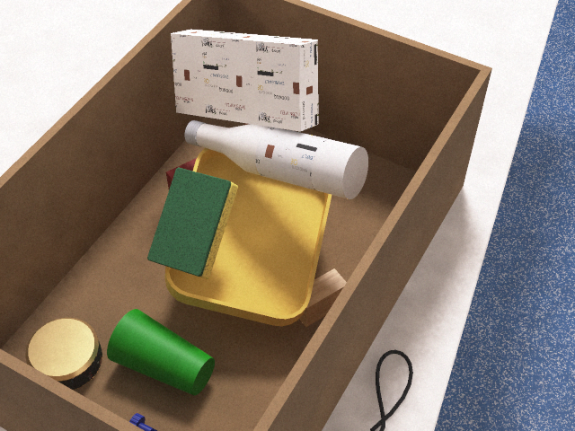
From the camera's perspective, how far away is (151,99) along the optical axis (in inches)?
44.24

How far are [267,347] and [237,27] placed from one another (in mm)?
453

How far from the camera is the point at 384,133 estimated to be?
119.6 cm

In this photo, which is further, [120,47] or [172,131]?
[120,47]

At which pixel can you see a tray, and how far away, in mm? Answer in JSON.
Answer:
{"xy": [259, 249], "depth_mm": 1043}

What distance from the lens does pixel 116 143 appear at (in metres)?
1.089

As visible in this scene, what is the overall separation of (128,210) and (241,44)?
319 mm

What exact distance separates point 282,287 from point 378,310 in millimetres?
119

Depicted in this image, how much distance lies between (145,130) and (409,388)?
0.480 metres

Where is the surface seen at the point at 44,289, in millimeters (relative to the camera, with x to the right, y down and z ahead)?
(-306, 93, 1075)

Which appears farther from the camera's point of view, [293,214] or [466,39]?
[466,39]

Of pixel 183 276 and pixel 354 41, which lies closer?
pixel 183 276

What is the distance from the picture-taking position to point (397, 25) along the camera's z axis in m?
1.423

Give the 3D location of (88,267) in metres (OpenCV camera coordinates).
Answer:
(-0.260, 0.067, 1.115)

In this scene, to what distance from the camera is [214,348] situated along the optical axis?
1.040 metres

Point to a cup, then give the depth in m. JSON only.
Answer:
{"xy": [159, 353], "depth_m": 0.968}

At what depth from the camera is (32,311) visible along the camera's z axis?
1071 millimetres

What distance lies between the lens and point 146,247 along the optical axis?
1.135 m

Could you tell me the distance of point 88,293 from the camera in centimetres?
109.0
